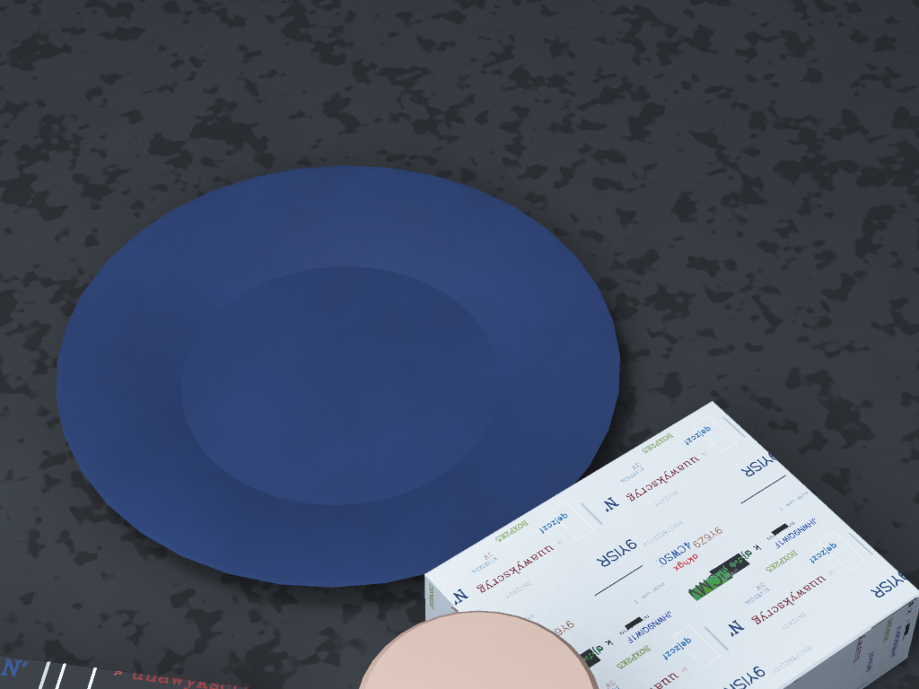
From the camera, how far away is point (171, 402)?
84.9 cm

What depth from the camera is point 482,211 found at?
0.902m

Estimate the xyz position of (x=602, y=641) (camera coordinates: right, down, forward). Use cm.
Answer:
(4.5, 9.4, 73.9)

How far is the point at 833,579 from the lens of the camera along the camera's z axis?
0.755 m

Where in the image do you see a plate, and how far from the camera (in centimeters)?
(336,374), 86.0 centimeters

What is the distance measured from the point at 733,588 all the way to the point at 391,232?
0.223 m

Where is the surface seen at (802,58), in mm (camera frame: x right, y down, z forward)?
(144, -120, 984)

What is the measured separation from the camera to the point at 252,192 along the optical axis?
2.982ft

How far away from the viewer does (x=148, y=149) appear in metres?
0.947

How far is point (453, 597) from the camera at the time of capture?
0.751 m

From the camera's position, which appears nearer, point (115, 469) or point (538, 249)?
point (115, 469)

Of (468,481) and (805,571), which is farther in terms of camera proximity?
(468,481)

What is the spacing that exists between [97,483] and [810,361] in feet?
0.871

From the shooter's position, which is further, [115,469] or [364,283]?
[364,283]

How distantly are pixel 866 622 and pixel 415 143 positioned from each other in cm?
30.4

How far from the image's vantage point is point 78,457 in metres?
0.819

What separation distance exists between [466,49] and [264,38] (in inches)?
3.38

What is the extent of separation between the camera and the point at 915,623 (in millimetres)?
789
